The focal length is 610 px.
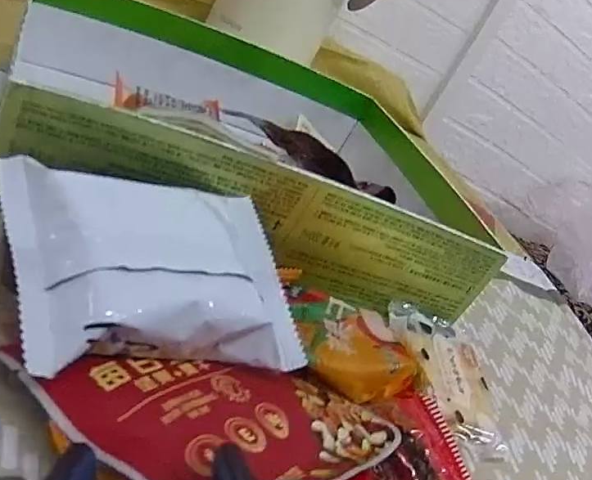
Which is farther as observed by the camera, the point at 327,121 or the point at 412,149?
the point at 327,121

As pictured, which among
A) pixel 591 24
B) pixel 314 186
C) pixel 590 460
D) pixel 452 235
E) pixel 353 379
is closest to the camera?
pixel 353 379

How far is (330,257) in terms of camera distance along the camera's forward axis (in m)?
0.300

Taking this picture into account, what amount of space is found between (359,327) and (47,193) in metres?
0.156

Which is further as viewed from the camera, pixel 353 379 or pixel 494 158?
pixel 494 158

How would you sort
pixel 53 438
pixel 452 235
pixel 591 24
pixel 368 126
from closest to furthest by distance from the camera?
pixel 53 438
pixel 452 235
pixel 368 126
pixel 591 24

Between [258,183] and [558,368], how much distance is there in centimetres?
32.2

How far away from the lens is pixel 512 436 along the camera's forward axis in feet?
1.082

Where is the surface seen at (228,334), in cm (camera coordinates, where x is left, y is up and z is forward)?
(2.2, -3.2, 20.2)

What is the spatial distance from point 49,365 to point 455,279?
0.240 meters

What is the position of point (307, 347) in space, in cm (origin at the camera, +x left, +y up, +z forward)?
(-0.5, -4.3, 24.7)

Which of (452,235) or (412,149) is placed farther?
(412,149)

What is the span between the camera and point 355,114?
0.498 metres

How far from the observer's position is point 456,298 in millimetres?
350

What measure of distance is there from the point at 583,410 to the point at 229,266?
1.144 ft

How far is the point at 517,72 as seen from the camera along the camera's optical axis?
91.3 centimetres

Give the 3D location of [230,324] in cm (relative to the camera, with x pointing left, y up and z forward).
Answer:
(2.2, -2.8, 20.1)

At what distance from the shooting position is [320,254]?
11.70 inches

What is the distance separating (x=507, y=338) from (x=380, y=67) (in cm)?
50.3

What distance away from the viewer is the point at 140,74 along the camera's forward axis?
16.59 inches

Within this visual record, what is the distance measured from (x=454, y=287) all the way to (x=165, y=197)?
194mm

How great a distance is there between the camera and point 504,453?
30.9 cm

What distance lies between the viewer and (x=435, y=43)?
2.784ft
